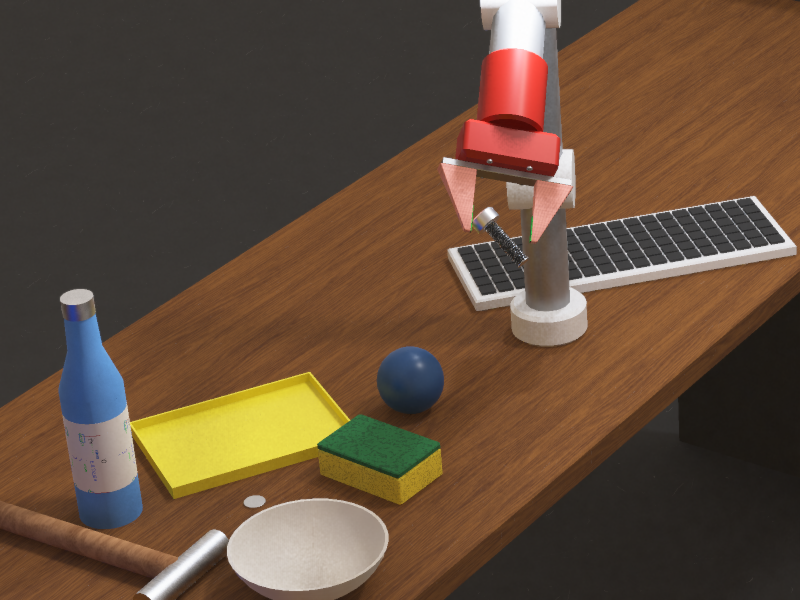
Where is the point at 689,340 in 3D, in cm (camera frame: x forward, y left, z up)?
(250.1, -29.7, -4.2)

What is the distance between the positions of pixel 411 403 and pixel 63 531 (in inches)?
14.53

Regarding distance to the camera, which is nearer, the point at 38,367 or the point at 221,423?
the point at 221,423

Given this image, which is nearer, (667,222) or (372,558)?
(372,558)

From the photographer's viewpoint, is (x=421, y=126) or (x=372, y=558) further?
(x=421, y=126)

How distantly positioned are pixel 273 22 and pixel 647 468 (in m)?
2.026

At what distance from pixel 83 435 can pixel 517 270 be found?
0.598 meters

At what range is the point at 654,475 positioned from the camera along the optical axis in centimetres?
367.5

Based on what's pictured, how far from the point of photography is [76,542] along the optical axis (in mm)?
2227

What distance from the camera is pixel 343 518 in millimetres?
2213

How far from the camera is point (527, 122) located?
6.652ft

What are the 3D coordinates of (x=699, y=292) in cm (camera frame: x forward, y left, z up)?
(258.9, -31.8, 0.8)

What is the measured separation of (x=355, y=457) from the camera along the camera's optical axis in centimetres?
228.6

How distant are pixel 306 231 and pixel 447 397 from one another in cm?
42.0

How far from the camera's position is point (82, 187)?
186.09 inches

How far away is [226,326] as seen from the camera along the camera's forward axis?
8.547 ft

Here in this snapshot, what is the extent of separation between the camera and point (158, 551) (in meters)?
2.196
